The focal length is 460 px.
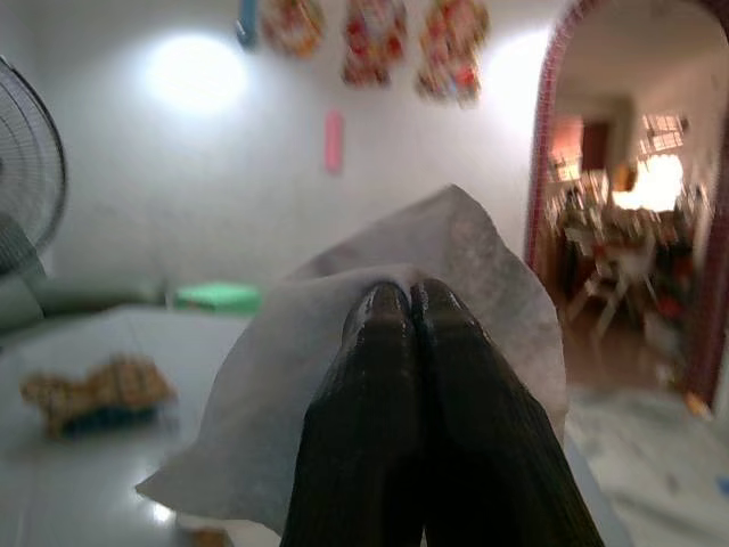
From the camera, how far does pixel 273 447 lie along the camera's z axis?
9.2 cm

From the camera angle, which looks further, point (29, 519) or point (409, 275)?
point (29, 519)

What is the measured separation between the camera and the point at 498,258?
4.76 inches

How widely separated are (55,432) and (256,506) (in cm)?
46.1

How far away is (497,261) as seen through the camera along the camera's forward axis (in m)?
0.12

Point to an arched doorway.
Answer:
[621, 194]

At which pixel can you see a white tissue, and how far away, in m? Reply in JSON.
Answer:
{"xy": [281, 388], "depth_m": 0.100}

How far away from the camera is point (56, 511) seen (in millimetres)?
350

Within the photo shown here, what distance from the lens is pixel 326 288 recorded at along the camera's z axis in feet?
0.35

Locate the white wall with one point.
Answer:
(194, 125)

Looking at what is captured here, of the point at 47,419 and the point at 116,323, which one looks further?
the point at 116,323

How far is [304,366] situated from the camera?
10.1 cm

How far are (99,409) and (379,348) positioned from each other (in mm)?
486

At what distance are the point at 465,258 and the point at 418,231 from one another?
14mm

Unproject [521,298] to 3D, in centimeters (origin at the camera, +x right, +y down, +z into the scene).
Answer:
(4.0, 0.8, 11.9)

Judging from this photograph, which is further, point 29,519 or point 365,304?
point 29,519

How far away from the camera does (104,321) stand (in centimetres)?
85.7

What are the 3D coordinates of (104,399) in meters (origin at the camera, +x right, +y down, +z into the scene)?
(-0.263, 0.133, 0.465)

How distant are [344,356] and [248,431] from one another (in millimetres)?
41

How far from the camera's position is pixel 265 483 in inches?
3.48
